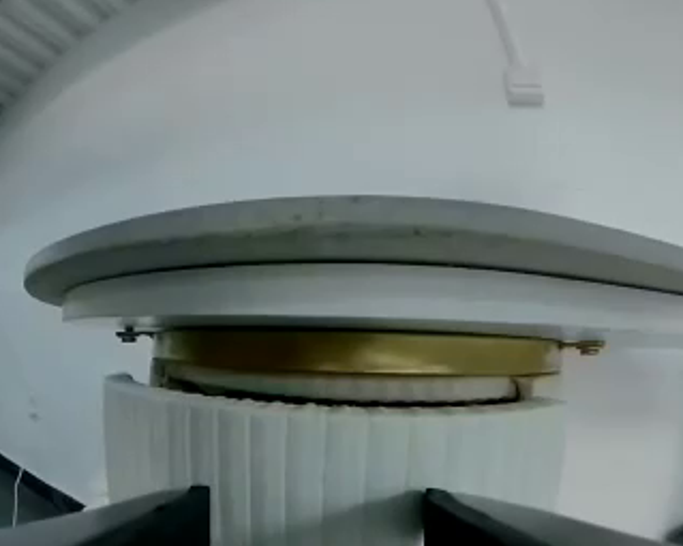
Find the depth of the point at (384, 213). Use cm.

7.2 centimeters.

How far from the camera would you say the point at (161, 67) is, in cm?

111.3 centimeters.

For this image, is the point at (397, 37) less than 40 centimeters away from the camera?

No.

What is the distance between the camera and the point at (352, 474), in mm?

85 millimeters.

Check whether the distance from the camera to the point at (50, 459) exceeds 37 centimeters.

Yes.

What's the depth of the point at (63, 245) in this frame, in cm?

8.5 centimeters.

